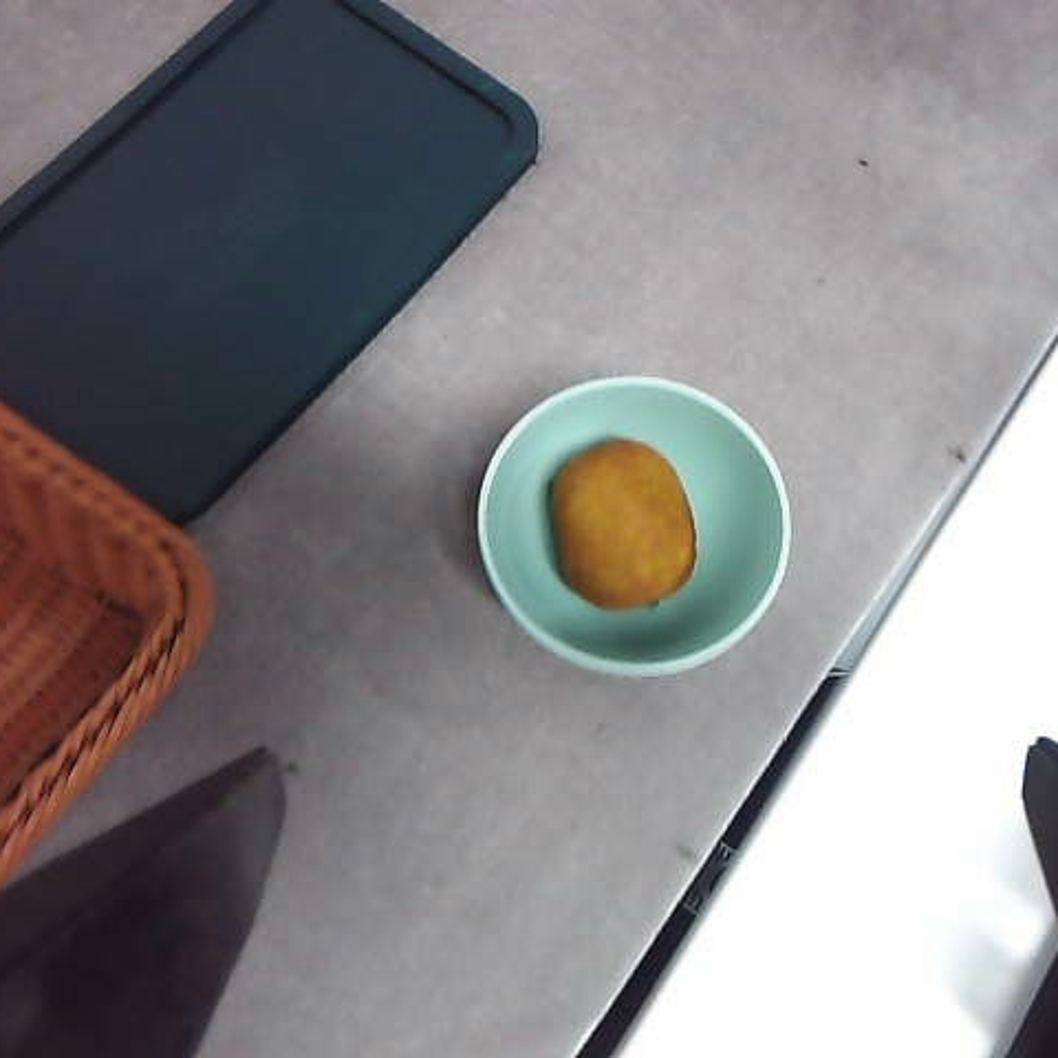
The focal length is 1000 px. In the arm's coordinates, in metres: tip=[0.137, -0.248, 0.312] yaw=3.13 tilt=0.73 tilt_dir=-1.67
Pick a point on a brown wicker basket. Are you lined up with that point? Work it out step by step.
Brown wicker basket: pixel (76, 594)
Spot straight below the gripper: (606, 876)
Gap right in the picture ≈ -0.210 m
Gap up in the picture ≈ 0.107 m
Picture right, in the arm's axes = (cos(yaw), sin(yaw)) = (cos(3.13), sin(3.13)) = (-1.000, 0.012)
Picture up, in the arm's axes = (-sin(yaw), cos(yaw)) = (-0.012, -1.000)
Move = gap right × picture right + gap up × picture up = -0.210 × (-1.000, 0.012) + 0.107 × (-0.012, -1.000) = (0.209, -0.110) m
Goal = tip + move = (0.137, -0.248) + (0.209, -0.110) = (0.346, -0.358) m
Length of the move = √(0.209² + (-0.110)²) = 0.236 m
Lined up (within 0.02 m)? 0.236 ≥ 0.02, so no
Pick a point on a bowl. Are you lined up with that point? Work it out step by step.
Bowl: pixel (721, 461)
Spot straight below the gripper: (606, 876)
Gap right in the picture ≈ 0.045 m
Gap up in the picture ≈ 0.161 m
Picture right, in the arm's axes = (cos(yaw), sin(yaw)) = (cos(3.13), sin(3.13)) = (-1.000, 0.012)
Picture up, in the arm's axes = (-sin(yaw), cos(yaw)) = (-0.012, -1.000)
Move = gap right × picture right + gap up × picture up = 0.045 × (-1.000, 0.012) + 0.161 × (-0.012, -1.000) = (-0.047, -0.160) m
Goal = tip + move = (0.137, -0.248) + (-0.047, -0.160) = (0.090, -0.408) m
Length of the move = √((-0.047)² + (-0.160)²) = 0.167 m
Lined up (within 0.02 m)? 0.167 ≥ 0.02, so no
